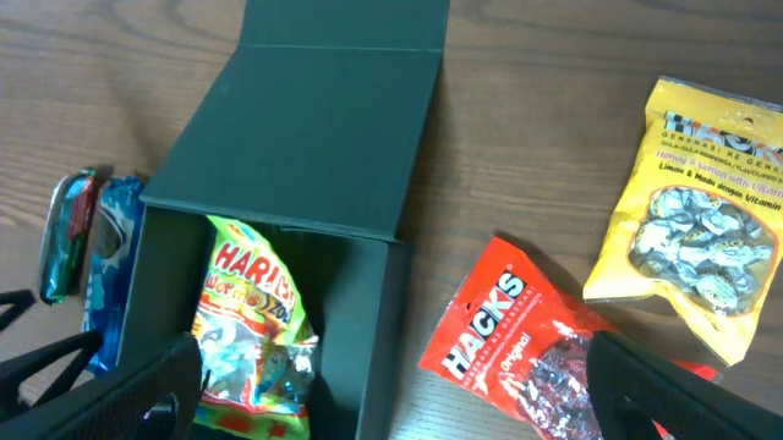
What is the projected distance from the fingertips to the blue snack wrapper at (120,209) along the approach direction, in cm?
25.2 cm.
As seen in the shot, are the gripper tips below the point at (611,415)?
No.
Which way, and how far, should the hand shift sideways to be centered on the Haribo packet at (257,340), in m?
Left by 0.106 m.
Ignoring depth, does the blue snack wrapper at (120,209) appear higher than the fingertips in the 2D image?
Yes.
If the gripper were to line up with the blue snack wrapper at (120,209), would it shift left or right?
Left.
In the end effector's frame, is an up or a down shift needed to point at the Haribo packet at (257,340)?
Down.
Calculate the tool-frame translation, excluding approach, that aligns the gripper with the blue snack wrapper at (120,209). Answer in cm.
Left by 24.2 cm / down by 6.9 cm.
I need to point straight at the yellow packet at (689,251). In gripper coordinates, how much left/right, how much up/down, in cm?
Right by 19.6 cm / down by 5.5 cm.
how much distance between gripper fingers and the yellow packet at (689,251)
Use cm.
25.5 cm.
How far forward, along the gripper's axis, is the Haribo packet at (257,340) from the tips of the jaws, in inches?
6.9 in.
